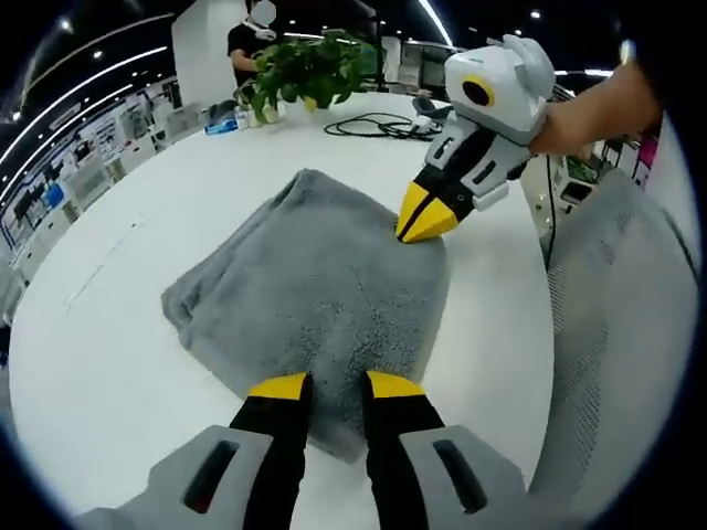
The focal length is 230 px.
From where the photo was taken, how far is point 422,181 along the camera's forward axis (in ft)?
0.603

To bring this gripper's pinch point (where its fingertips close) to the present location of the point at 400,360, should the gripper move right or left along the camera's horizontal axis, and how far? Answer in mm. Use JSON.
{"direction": "right", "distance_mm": 34}

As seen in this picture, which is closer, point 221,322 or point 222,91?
point 221,322

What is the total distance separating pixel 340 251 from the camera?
0.573ft

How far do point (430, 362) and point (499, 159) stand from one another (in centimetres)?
16.5

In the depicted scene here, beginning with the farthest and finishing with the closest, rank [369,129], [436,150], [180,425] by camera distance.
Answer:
[369,129]
[436,150]
[180,425]

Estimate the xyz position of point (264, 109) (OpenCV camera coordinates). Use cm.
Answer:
(-24.1, -47.4, 54.5)

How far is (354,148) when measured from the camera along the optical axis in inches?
16.34

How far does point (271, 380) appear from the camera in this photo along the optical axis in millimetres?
97

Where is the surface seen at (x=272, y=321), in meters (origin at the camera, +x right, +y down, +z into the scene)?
(-0.045, 0.031, 0.135)

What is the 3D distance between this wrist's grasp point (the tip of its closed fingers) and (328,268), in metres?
0.065

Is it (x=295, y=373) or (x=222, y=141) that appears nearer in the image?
(x=295, y=373)

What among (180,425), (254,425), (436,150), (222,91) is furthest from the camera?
(222,91)

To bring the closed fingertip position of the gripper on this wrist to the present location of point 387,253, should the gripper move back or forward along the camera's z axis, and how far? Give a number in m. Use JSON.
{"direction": "forward", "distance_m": 0.053}

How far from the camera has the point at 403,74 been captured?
4333 millimetres

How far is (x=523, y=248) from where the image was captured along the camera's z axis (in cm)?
22.3

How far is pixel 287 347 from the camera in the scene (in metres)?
0.126

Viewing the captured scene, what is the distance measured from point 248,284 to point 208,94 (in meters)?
3.182

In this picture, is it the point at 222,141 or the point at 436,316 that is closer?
the point at 436,316

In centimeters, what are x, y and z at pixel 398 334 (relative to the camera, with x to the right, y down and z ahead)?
(3.2, 3.9, 13.7)

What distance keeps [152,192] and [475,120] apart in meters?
0.590

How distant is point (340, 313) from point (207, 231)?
0.218m

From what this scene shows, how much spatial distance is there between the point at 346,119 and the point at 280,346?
68.8 centimetres

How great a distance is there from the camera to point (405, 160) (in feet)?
1.227

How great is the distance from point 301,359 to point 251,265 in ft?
0.261

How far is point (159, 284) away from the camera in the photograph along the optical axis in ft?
0.650

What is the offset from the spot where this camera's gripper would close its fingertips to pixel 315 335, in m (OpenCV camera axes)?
(-0.015, -0.013, 0.007)
